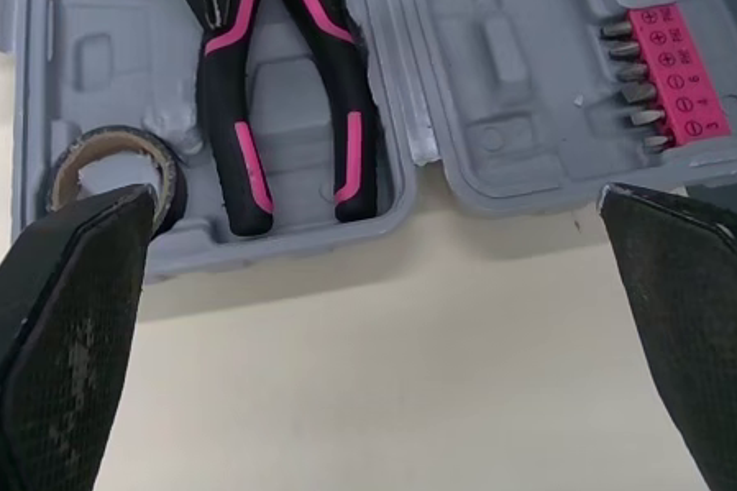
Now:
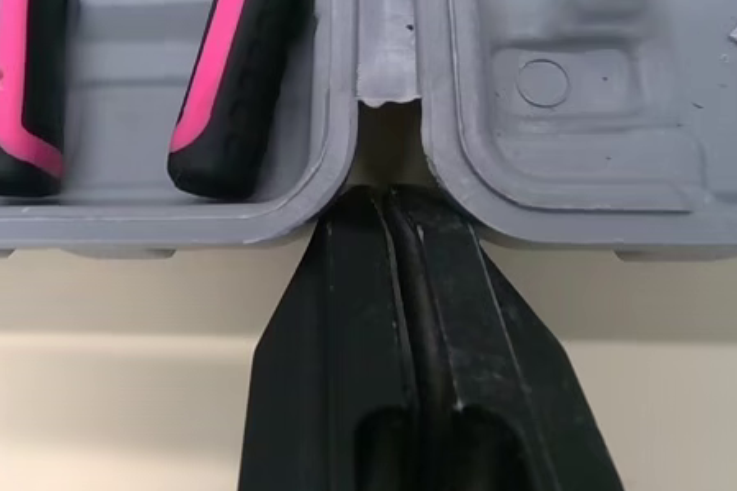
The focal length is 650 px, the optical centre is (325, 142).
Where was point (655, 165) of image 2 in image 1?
[546, 170]
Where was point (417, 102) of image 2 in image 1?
[440, 160]
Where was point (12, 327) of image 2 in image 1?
[254, 303]
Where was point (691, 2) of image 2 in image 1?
[553, 90]
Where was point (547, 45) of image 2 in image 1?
[489, 120]
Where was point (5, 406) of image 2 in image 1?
[261, 340]
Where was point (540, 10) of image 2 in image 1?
[484, 105]
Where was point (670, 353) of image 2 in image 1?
[570, 254]
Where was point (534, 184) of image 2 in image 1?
[496, 187]
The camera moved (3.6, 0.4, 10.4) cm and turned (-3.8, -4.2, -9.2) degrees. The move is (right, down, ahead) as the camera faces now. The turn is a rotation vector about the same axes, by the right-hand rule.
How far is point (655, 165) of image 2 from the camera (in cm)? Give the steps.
In image 1: (546, 170)
Lens distortion: small
Without the rotation = (546, 170) rotated by (3.8, 4.2, 9.2) degrees = (596, 167)
Shift in x = 596 − 655 = -59 px
Pixels from centre = 596 − 325 = 271 px
Depth = (focal length × move right − pixels from centre × move ahead) ÷ shift = (650 × 3.6 − 271 × 10.4) ÷ (-59) = (2340 − 2818.4) ÷ (-59) = -478.4 ÷ (-59) = 8.1 cm
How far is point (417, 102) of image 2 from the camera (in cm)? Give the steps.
In image 1: (440, 160)
Lens distortion: small
Without the rotation = (440, 160) rotated by (3.8, 4.2, 9.2) degrees = (489, 139)
Shift in x = 489 − 417 = 72 px
Pixels from centre = 489 − 325 = 164 px
Depth = (focal length × move right − pixels from centre × move ahead) ÷ shift = (650 × 3.6 − 164 × 10.4) ÷ 72 = (2340 − 1705.6) ÷ 72 = 634.4 ÷ 72 = 8.8 cm
